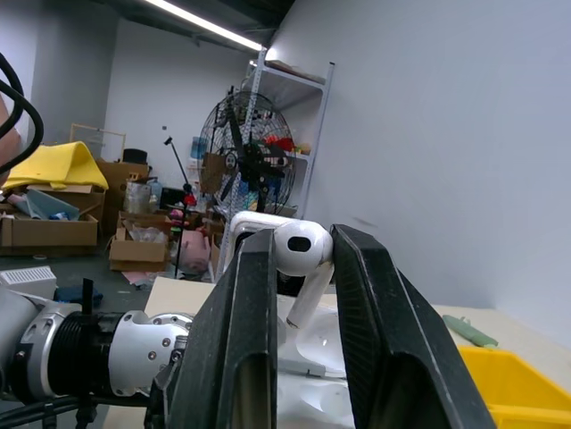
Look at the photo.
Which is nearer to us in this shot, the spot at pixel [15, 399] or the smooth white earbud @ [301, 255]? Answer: The nearer one is the smooth white earbud @ [301, 255].
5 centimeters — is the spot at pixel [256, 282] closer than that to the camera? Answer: no
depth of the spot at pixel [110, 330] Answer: Its depth is about 24.3 centimeters.
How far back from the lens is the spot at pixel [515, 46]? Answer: 86.2 centimeters or so.
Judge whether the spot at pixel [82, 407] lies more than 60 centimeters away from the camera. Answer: no
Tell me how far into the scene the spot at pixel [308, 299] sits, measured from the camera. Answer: 12.1 centimeters from the camera.
